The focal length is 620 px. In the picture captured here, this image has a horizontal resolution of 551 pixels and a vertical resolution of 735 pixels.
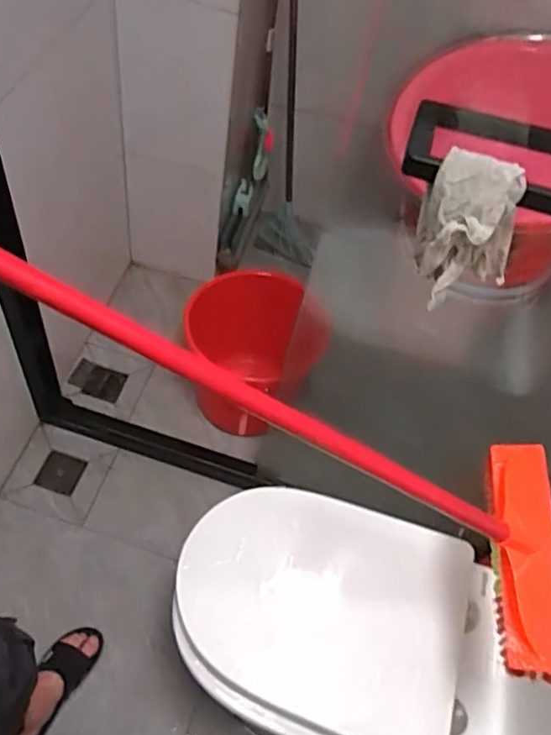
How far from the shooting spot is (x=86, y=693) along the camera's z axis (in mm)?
1245

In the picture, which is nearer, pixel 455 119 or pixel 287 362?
pixel 455 119

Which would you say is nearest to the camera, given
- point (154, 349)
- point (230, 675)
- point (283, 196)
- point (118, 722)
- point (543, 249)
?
point (154, 349)

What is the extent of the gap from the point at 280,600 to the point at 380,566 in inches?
6.93

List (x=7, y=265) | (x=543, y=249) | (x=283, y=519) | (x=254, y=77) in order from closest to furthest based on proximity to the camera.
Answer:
1. (x=7, y=265)
2. (x=283, y=519)
3. (x=543, y=249)
4. (x=254, y=77)

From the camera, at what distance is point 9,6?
4.129 ft

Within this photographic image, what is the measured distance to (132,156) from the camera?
5.501 ft

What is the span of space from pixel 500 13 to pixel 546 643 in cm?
130.9

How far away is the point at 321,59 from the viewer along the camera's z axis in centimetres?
162.8

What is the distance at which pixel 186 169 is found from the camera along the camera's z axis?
172.8 centimetres

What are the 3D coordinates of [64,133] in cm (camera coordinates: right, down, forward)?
(-55.0, -59.9, 157.5)

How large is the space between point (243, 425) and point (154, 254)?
690mm

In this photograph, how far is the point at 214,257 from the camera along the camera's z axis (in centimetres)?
195.7

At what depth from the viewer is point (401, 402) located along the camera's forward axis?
1.46 meters

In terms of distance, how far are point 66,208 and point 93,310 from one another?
1405 mm

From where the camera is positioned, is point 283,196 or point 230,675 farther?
point 283,196

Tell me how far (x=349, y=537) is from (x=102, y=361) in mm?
889

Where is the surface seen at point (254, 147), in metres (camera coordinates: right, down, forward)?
(-0.069, -0.607, 1.744)

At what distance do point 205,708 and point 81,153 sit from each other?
4.547 ft

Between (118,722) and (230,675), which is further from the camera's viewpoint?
(118,722)

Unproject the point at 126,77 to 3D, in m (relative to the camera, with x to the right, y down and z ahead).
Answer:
(-0.364, -0.690, 1.482)

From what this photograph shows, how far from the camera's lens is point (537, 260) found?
145.9 cm

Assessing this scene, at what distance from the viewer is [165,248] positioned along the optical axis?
1.95 m
